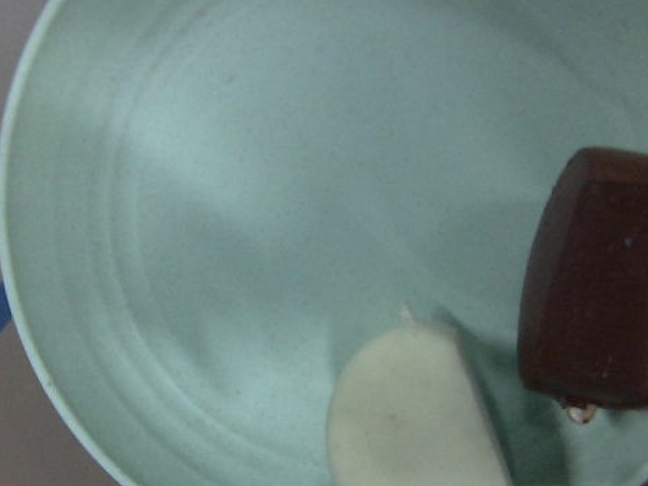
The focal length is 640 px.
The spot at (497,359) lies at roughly 18.6 cm from the camera.
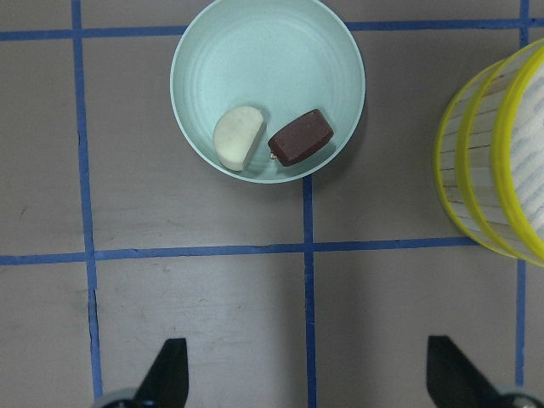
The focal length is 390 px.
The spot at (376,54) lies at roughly 42.8 cm from the camera.
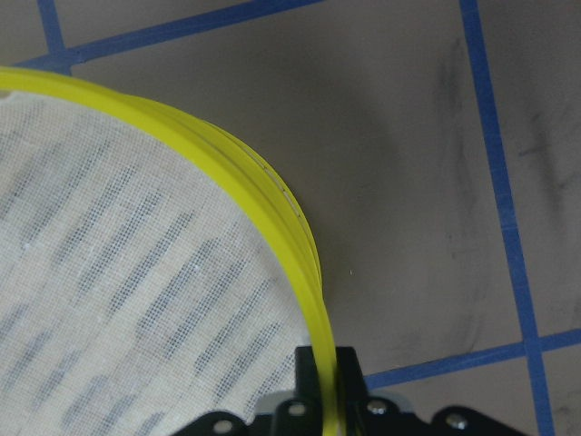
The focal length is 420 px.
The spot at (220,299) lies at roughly 16.8 cm from the camera.
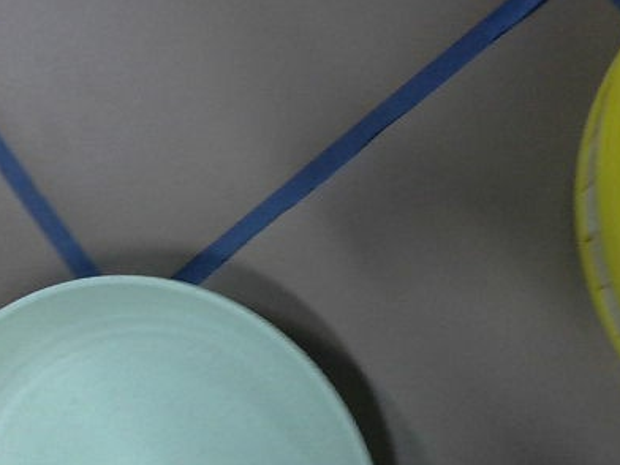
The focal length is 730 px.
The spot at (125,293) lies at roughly 29.1 cm from the camera.
